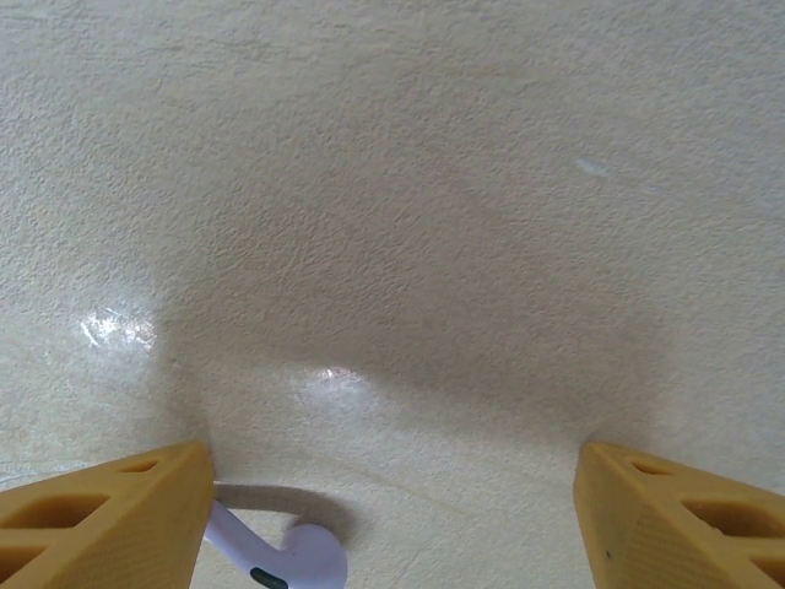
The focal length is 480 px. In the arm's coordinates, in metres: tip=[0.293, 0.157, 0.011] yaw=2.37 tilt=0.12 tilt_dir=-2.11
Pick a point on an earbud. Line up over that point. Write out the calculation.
Earbud: at (309, 561)
Spot straight below the gripper: (393, 463)
Gap right in the image ≈ -0.017 m
Gap up in the image ≈ -0.017 m
Image right, in the arm's axes = (cos(yaw), sin(yaw)) = (cos(2.37), sin(2.37)) = (-0.717, 0.697)
Image up, in the arm's axes = (-sin(yaw), cos(yaw)) = (-0.697, -0.717)
Move = gap right × image right + gap up × image up = -0.017 × (-0.717, 0.697) + (-0.017) × (-0.697, -0.717) = (0.024, 0.000) m
Target = tip + move = (0.293, 0.157) + (0.024, 0.000) = (0.317, 0.157) m
Distance to move = √(0.024² + 0.000²) = 0.024 m
Lined up already (within 0.02 m)? 0.024 ≥ 0.02, so no
